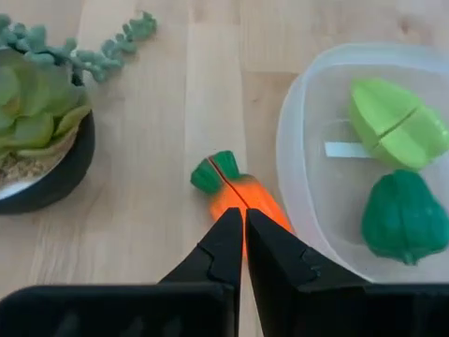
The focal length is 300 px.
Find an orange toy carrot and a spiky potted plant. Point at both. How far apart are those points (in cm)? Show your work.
Orange toy carrot: at (233, 188), depth ~ 18.3 cm
Spiky potted plant: at (5, 118), depth ~ 14.3 cm
Offset in the image plane ~ 11.6 cm
Depth offset = 18.3 - 14.3 = 4.0 cm
Distance = sqrt(offset in the image plane**2 + depth offset**2) = sqrt(11.6**2 + 4.0**2) = 12.3 cm
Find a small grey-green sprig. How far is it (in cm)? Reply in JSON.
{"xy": [11, 36], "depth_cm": 16.9}
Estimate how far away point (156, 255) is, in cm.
19.9
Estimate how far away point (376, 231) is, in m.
0.182
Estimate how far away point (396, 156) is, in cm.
19.9
